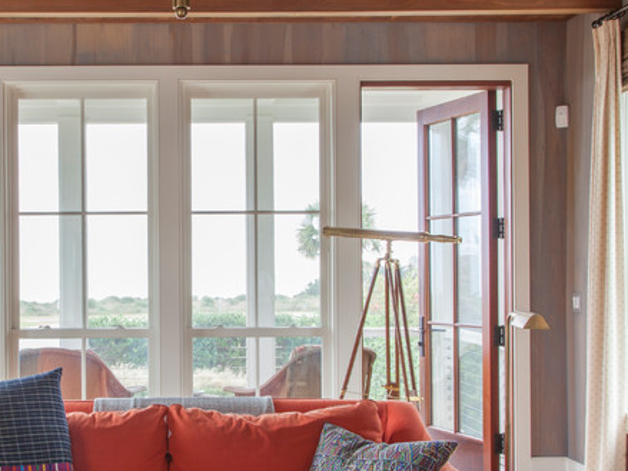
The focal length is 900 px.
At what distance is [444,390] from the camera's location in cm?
549

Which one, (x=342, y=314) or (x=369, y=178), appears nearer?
(x=342, y=314)

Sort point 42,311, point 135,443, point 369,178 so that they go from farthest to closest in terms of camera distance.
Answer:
1. point 369,178
2. point 42,311
3. point 135,443

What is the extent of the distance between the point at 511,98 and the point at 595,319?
4.25 ft

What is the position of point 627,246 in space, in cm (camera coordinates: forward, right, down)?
(485, 156, 7)

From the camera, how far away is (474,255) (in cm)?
528

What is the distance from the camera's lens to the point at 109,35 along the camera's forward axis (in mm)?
4726

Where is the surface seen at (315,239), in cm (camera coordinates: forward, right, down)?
(490, 0, 3)

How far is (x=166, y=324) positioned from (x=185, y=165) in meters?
0.86

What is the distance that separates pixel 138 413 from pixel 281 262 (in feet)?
6.21

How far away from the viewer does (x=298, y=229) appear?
4905 mm

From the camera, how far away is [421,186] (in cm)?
564

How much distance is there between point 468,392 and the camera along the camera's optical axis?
17.4 feet

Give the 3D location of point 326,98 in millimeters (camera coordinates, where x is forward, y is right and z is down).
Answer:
(4968, 57, -743)

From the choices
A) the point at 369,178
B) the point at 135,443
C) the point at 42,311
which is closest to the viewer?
the point at 135,443

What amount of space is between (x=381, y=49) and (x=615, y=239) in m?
1.54

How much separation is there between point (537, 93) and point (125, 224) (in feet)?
7.69

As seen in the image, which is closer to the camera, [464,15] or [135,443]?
[135,443]

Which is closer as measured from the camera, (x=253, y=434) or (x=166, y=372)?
(x=253, y=434)

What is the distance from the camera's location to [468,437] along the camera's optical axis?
5305 mm

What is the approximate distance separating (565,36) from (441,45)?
2.26 feet

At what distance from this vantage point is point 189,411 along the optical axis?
3.18 m

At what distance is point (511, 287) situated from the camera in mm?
5050
